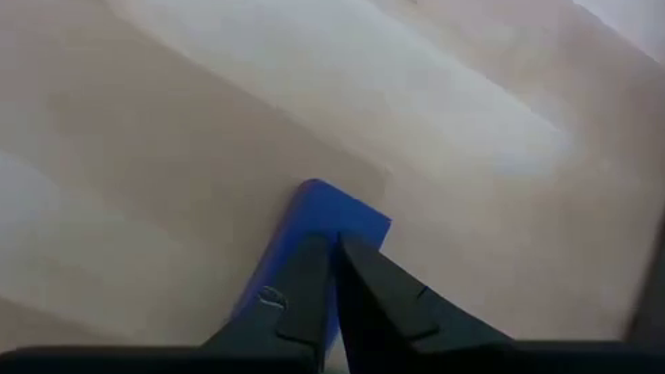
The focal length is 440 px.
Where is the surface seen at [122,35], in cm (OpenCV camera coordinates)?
(-5.4, -3.9, 10.8)

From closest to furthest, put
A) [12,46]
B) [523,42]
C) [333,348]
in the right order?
[12,46], [333,348], [523,42]

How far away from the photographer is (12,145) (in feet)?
0.33

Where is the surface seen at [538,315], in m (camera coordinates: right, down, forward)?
(0.065, 0.040, 0.145)

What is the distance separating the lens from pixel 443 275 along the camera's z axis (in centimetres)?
13.5

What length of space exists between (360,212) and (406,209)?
22 mm

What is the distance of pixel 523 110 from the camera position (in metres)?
0.14

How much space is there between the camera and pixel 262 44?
119 millimetres

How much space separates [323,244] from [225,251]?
3.1cm

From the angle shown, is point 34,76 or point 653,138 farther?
point 653,138

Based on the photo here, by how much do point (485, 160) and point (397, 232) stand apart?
0.04 m

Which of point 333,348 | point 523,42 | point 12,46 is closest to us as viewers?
point 12,46

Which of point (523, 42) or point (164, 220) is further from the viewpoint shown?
point (523, 42)

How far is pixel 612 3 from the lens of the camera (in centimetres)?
15.8

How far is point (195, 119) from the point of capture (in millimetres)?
113

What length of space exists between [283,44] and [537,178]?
0.09 meters

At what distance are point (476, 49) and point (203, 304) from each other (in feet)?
0.36

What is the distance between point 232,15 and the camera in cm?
11.7

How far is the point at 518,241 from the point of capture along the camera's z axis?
0.470 feet

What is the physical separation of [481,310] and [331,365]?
4.9cm

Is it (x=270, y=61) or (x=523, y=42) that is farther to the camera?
(x=523, y=42)

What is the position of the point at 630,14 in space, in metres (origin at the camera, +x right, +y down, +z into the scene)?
(0.103, -0.060, 0.160)

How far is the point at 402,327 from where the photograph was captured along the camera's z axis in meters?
0.06
